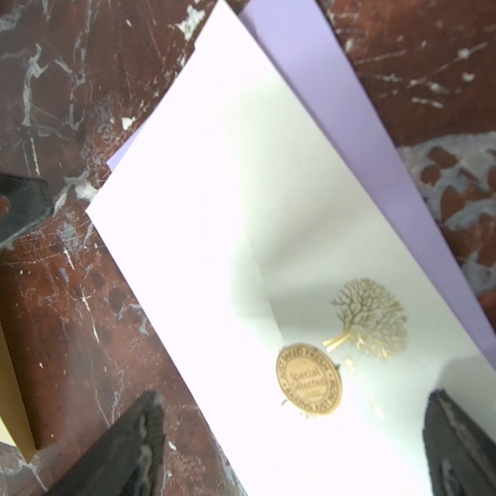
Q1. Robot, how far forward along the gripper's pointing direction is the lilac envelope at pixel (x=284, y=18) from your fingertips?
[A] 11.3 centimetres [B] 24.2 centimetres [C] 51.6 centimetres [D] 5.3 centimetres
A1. D

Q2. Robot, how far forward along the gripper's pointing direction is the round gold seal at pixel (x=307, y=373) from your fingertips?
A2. 1.8 centimetres

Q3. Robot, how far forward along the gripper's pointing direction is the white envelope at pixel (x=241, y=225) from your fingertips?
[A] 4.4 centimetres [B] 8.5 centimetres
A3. A

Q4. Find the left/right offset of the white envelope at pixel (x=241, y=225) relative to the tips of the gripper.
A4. 1.9 centimetres to the left

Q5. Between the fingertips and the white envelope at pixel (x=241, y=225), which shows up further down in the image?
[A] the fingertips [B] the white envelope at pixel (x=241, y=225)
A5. A

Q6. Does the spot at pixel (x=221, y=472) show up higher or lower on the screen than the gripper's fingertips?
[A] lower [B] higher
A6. A

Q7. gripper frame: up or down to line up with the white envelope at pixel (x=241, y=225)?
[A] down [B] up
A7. B

